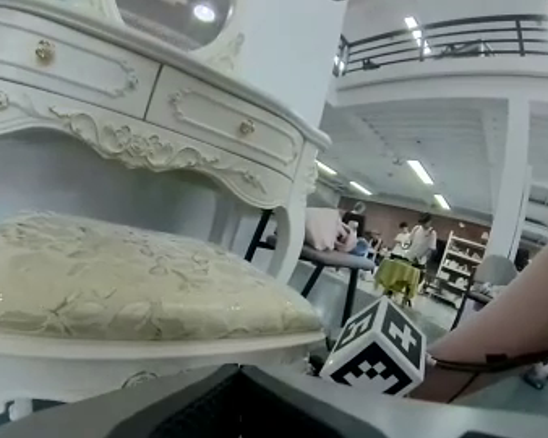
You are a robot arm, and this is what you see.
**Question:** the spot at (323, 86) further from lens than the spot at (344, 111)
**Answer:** nope

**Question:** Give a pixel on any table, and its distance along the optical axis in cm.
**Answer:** (111, 91), 35.7 centimeters

